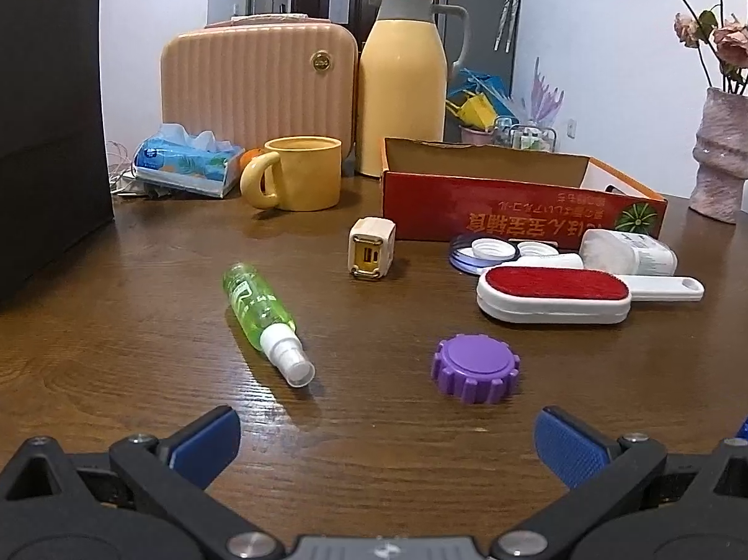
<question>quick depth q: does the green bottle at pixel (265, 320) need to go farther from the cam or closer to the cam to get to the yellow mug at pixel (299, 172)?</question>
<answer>Farther.</answer>
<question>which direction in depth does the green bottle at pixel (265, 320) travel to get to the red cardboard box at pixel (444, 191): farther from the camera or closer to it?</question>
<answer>Farther.</answer>
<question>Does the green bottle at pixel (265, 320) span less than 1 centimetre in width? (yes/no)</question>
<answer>No.</answer>
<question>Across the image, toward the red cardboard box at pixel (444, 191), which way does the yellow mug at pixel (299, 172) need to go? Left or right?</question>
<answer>Right.</answer>
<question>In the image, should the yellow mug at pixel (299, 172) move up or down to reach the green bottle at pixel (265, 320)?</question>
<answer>Down.</answer>
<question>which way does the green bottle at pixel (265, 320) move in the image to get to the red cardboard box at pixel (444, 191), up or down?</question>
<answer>Up.</answer>
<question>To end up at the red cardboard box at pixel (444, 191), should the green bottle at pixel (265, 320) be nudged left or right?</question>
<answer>Right.</answer>
